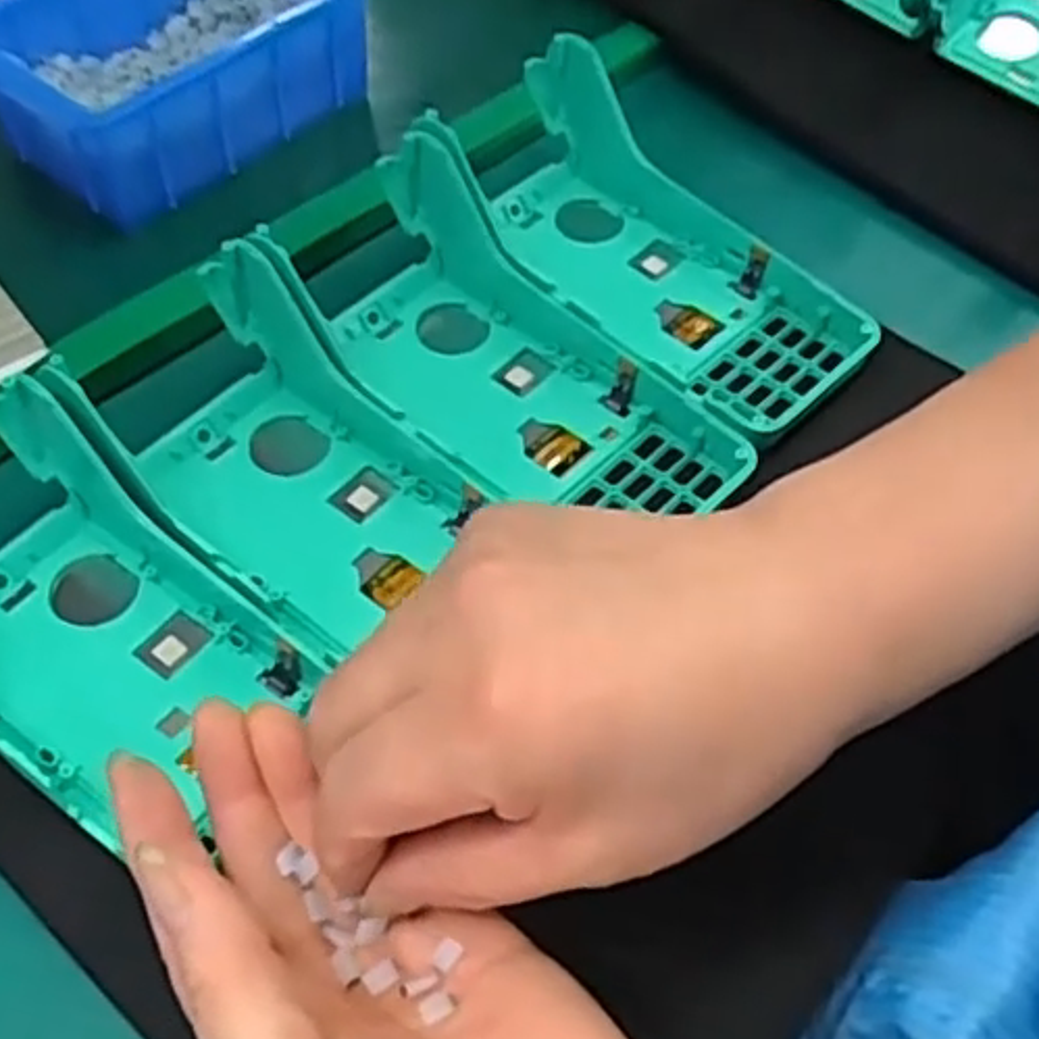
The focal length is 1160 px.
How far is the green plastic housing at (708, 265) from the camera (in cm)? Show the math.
Edge pixels: (523, 70), (846, 382)
Physical span ≈ 16.1 cm
Span in pixels = sqrt((846 - 523)^2 + (382 - 70)^2) = 449 px
Distance from the camera = focal length * physical span / span in pixels = 1160 * 16.1 / 449 = 41.6 cm
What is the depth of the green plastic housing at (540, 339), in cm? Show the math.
Edge pixels: (378, 163), (707, 512)
Physical span ≈ 15.8 cm
Span in pixels = sqrt((707 - 378)^2 + (512 - 163)^2) = 480 px
Distance from the camera = focal length * physical span / span in pixels = 1160 * 15.8 / 480 = 38.2 cm
